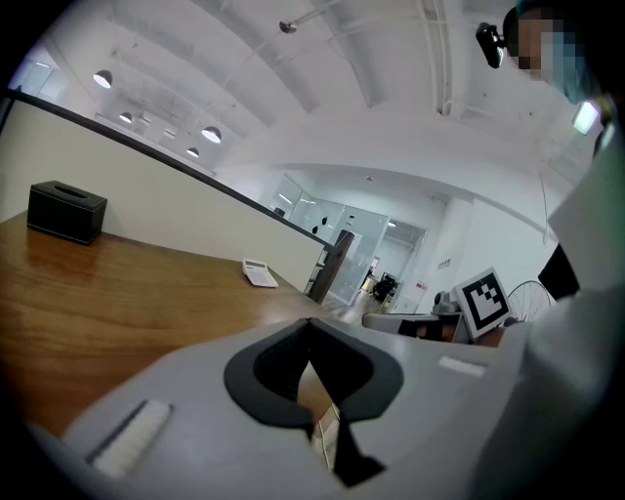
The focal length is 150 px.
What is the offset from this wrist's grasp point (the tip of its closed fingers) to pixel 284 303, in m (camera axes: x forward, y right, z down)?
(0.351, -0.094, 0.128)

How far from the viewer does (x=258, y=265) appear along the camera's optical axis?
1.932 feet

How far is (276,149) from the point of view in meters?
2.808

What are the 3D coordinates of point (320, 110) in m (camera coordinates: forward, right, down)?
(2.397, 0.201, -2.847)

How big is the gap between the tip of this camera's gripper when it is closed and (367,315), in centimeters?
10.1

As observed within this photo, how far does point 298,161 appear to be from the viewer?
2.408 m

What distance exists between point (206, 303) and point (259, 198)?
333.4 centimetres

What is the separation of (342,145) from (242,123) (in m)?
2.972

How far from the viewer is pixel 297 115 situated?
8.779 ft

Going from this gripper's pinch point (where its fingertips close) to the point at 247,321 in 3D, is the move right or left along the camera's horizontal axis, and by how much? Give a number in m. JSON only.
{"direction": "left", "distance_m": 0.148}

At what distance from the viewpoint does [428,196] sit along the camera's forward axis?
273.9cm

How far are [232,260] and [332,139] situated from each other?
2.531m

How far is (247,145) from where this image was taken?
3.497m

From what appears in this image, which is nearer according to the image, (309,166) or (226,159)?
(309,166)

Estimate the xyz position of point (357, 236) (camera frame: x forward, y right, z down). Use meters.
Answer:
(3.585, 1.171, -0.278)

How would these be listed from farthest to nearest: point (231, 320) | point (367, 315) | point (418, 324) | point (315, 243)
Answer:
point (315, 243)
point (231, 320)
point (367, 315)
point (418, 324)

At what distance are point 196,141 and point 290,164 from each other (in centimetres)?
348.5

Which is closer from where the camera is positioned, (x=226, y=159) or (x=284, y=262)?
(x=284, y=262)

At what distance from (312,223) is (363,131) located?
2769 mm

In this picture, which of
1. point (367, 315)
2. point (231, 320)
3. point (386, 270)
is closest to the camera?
point (367, 315)

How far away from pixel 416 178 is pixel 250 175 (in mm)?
3588

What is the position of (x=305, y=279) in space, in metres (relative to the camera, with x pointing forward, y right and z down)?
(1.150, -0.047, 0.254)

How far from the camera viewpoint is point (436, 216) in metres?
2.648

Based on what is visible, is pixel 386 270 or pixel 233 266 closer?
pixel 233 266

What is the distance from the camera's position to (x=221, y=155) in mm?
3926

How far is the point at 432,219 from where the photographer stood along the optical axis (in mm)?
2688

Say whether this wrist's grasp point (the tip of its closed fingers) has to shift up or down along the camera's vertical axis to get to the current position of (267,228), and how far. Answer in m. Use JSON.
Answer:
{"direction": "up", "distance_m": 0.147}
